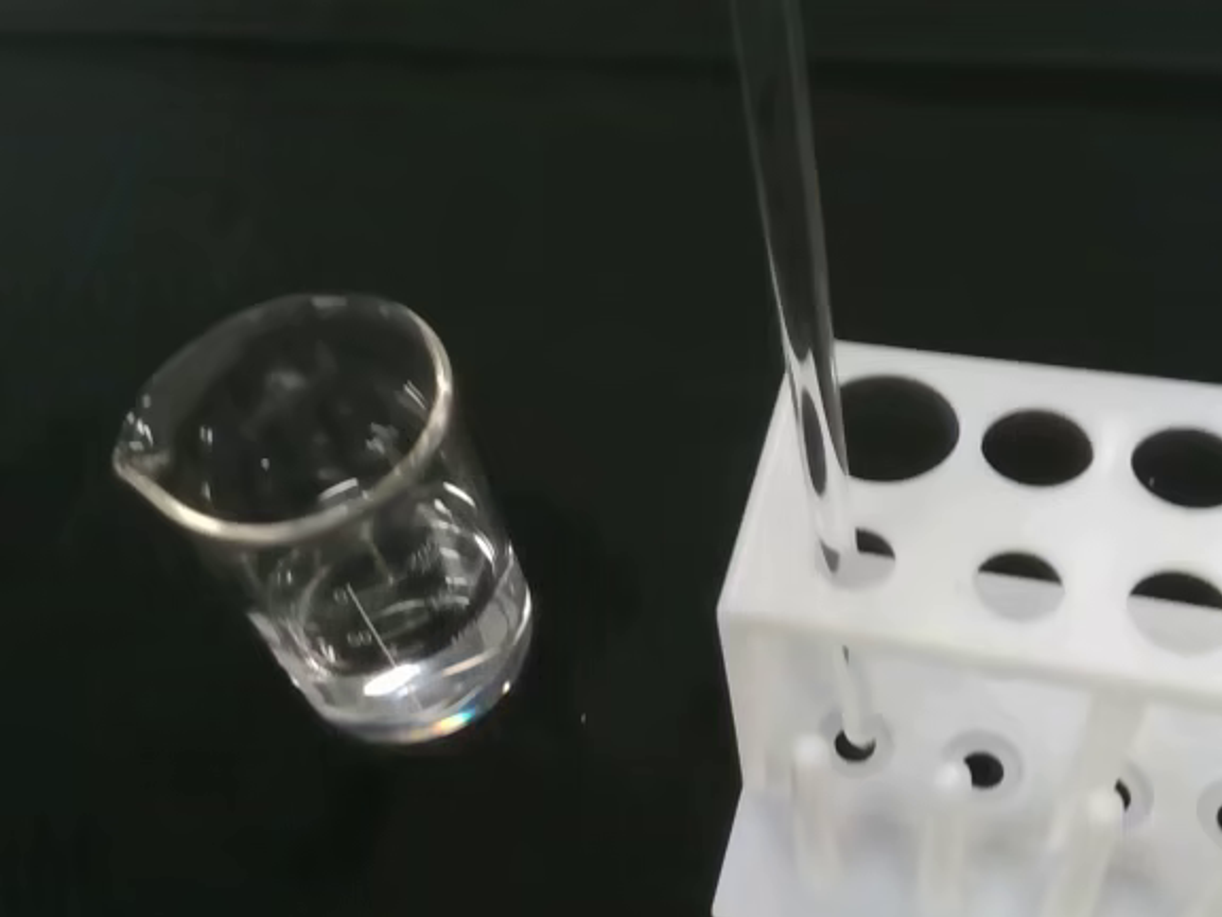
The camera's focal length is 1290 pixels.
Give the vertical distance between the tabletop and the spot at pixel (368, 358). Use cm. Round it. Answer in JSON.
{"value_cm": 8}
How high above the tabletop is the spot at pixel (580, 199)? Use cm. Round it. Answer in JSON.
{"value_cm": 0}
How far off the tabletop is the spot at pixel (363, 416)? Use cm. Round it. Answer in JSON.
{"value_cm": 6}
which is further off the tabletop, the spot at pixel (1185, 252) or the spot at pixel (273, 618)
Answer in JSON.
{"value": "spot at pixel (273, 618)"}
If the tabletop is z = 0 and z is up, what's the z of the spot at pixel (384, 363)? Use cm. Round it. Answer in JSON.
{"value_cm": 8}
